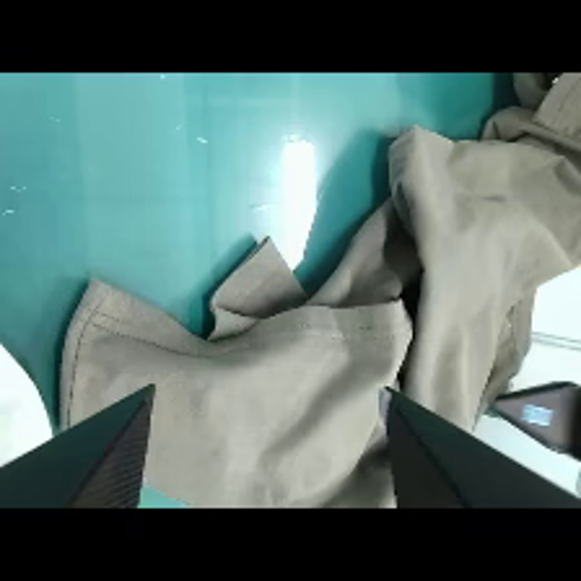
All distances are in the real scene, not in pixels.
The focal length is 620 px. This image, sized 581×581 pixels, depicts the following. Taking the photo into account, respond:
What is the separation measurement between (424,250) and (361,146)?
77 millimetres

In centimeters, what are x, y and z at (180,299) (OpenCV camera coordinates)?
(-4.8, -0.1, 32.8)

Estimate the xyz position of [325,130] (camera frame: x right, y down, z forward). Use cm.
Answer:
(3.2, -10.1, 37.1)

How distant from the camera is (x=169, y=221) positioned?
0.318 metres

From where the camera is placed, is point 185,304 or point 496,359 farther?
point 496,359

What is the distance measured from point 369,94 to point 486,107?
121 mm

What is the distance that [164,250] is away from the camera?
318 mm

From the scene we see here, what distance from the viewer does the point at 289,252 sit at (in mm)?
368

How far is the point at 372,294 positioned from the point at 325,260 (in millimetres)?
35

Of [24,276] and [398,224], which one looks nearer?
[24,276]

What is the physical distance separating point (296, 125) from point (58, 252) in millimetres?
155

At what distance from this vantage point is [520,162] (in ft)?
1.417

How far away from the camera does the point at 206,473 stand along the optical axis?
1.154 ft

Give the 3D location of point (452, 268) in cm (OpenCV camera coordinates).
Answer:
(11.1, -2.0, 38.1)

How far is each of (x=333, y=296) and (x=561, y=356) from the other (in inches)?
11.47

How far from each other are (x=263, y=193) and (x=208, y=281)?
0.195 ft

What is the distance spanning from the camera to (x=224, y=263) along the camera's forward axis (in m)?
0.341

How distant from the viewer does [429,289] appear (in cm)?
37.5

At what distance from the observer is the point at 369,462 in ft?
1.362

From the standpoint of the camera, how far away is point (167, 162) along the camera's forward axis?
1.025 ft

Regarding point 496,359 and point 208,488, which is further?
point 496,359
